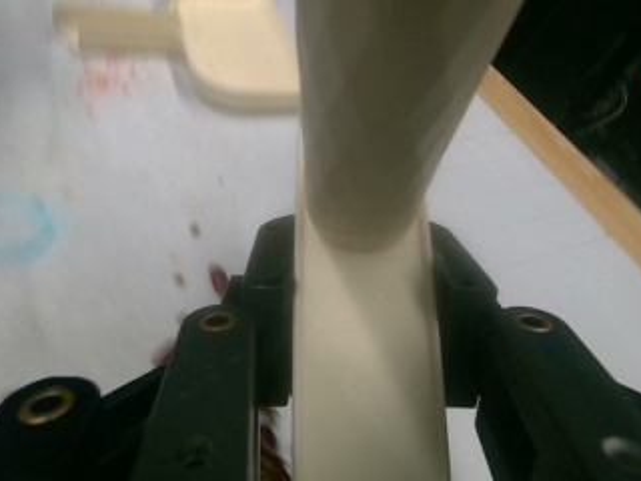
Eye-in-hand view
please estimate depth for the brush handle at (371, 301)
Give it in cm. 8.6 cm
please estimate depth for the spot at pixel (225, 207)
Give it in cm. 25.4 cm
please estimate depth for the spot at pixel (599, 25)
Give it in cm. 126.1 cm
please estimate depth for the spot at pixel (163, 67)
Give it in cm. 31.9 cm
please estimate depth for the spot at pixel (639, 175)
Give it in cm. 161.0 cm
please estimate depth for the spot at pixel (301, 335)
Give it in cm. 8.2 cm
